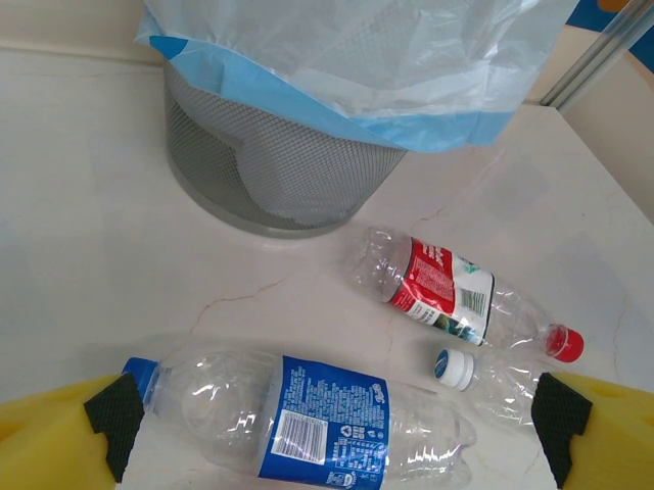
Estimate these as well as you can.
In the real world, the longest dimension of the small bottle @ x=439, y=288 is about 22.6 centimetres.
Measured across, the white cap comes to 3.0 centimetres.
